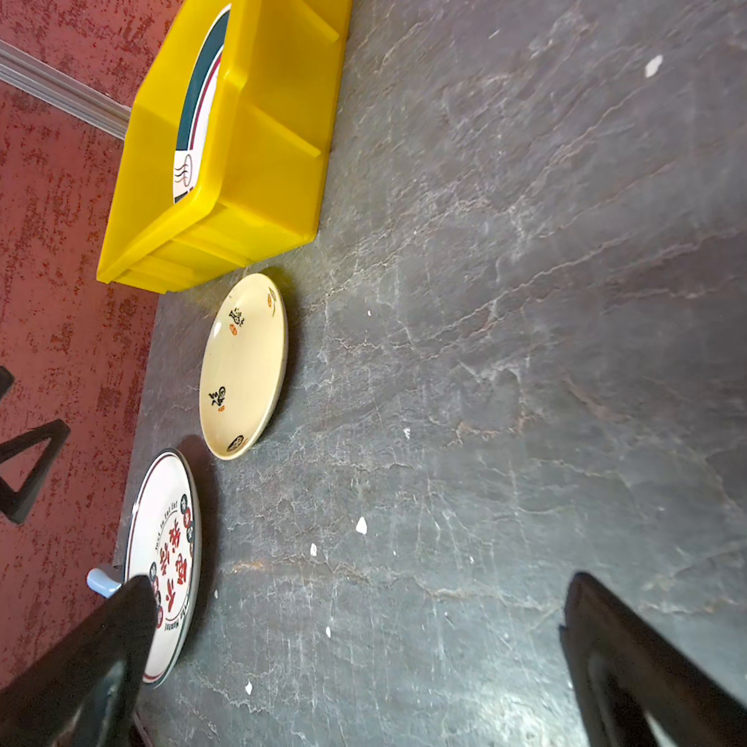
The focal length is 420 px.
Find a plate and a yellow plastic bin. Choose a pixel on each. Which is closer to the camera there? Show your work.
Plate: at (246, 340), depth ≈ 39.4 cm
Yellow plastic bin: at (246, 213), depth ≈ 29.3 cm
Compare the depths: 29.3 < 39.4
Answer: yellow plastic bin
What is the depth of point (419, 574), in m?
0.21
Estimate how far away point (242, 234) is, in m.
0.33
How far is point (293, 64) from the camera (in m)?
0.31
